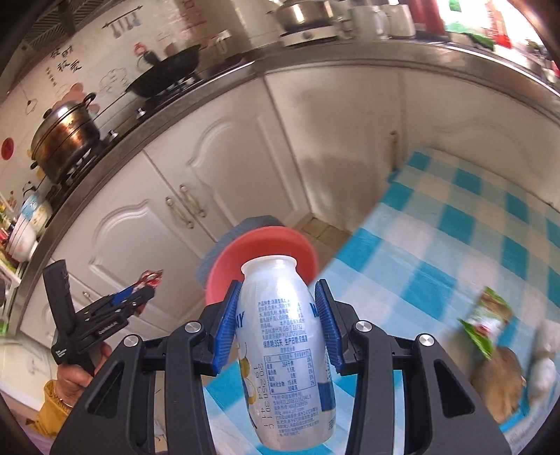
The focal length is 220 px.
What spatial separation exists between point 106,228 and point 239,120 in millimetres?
489

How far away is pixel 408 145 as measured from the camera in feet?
1.277

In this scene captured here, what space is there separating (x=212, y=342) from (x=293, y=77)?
2.006 ft

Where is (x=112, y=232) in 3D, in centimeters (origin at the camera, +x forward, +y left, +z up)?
(45.5, 46.1, -0.1)

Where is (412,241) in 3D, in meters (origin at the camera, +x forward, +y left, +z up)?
(0.238, -0.167, -0.012)

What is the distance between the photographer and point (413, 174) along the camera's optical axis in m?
0.308

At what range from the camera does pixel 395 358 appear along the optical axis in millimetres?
63

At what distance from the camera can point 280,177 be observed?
2.581 ft

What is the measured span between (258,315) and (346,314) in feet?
0.126

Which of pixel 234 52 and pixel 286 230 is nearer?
pixel 286 230

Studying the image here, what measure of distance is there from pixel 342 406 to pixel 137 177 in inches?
23.90

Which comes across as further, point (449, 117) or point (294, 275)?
point (449, 117)

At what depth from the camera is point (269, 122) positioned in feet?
2.109

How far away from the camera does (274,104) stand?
61.4cm

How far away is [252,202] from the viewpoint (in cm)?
75.2

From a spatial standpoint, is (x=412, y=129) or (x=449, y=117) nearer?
(x=449, y=117)

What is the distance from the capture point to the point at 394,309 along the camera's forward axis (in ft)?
0.645

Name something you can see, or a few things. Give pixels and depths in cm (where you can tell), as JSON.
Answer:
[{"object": "green wrapper", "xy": [488, 320]}, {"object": "white plastic drink bottle", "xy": [283, 350], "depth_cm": 7.7}, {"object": "red bin", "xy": [244, 252], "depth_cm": 46.3}]
